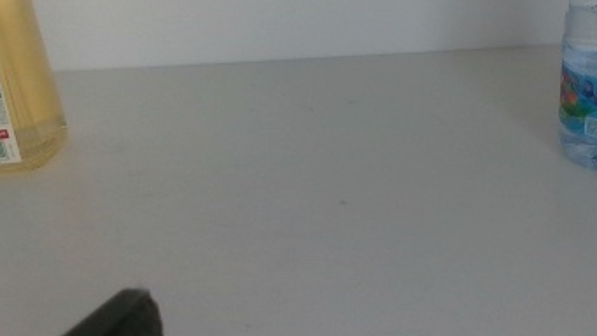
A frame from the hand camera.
From the lens, the spot at pixel [331, 9] is about 624 mm away.
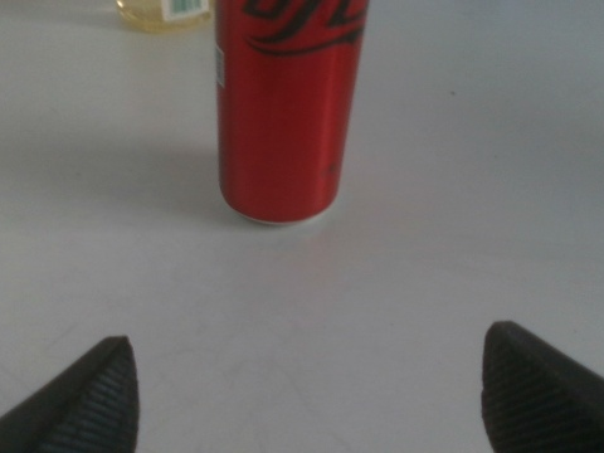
From the lens, the spot at pixel [189, 352] is about 211 mm away.
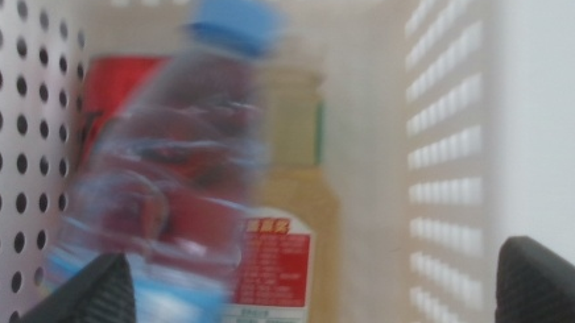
From the lens, the spot at pixel [451, 124] is about 223 mm away.
